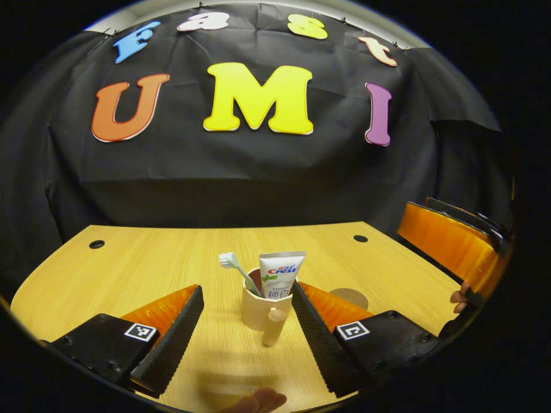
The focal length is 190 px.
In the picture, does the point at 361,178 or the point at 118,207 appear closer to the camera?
the point at 118,207

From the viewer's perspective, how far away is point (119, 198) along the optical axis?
0.417 m

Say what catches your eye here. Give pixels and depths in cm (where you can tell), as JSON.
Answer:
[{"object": "wooden desktop", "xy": [143, 269], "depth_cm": 28.1}, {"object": "white-headed toothbrush", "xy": [231, 262], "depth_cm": 15.4}, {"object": "round brown coaster", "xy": [350, 297], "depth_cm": 28.1}, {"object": "toothpaste tube", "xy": [280, 274]}, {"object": "cream cup", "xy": [257, 312], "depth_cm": 18.5}]

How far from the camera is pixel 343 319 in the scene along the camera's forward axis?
0.084 meters

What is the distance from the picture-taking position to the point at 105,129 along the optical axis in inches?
13.20

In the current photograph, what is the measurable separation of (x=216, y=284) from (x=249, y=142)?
16.44 inches

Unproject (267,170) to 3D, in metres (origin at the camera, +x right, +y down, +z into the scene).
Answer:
(-0.021, -0.119, 0.518)

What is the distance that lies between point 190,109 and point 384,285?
70.5cm

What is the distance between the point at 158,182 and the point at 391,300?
0.662 m

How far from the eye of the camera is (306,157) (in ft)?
1.761

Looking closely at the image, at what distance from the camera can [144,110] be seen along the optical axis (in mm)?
371

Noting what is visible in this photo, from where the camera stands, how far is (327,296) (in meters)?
0.117

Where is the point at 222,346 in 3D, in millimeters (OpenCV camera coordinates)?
(-60, 209, 164)

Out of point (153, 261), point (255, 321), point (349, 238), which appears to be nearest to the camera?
point (255, 321)

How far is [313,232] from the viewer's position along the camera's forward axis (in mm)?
572

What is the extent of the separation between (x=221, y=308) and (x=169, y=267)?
16.1 centimetres

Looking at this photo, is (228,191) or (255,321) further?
(228,191)

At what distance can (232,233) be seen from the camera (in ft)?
1.676
